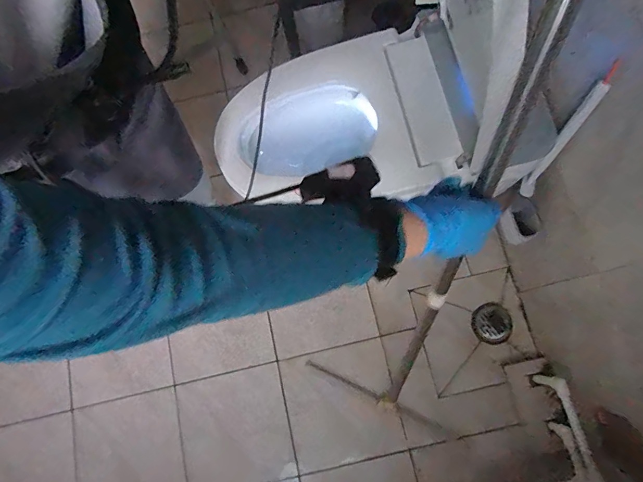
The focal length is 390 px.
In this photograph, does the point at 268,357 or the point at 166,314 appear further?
the point at 268,357

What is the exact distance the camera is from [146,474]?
105.4 centimetres

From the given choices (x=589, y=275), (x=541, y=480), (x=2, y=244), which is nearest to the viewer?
(x=2, y=244)

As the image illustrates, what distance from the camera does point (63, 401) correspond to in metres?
1.122

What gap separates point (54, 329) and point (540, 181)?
0.889 m

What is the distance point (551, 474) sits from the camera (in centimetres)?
90.7

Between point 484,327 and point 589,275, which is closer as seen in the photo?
point 589,275

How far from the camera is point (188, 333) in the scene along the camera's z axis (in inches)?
43.19

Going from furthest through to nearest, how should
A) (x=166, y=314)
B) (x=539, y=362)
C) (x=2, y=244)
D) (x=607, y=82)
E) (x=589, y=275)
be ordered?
(x=539, y=362) > (x=589, y=275) > (x=607, y=82) > (x=166, y=314) > (x=2, y=244)

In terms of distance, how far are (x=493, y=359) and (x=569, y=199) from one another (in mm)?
504

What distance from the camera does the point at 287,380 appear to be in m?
1.092

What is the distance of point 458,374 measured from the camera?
3.515ft

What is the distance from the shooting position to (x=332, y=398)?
3.507 ft

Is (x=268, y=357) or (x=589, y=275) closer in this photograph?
(x=589, y=275)

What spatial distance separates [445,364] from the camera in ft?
3.552

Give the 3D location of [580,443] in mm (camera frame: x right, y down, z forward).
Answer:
(600, 469, 895)

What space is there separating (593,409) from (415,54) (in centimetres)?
88.9

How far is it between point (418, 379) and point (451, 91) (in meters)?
0.735

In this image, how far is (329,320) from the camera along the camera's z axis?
113.1 cm

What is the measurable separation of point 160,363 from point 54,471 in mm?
395

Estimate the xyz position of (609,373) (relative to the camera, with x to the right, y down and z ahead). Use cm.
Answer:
(63.0, 29.1, 84.3)

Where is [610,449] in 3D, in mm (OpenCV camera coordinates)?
(635, 458, 847)

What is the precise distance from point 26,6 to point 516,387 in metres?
1.169
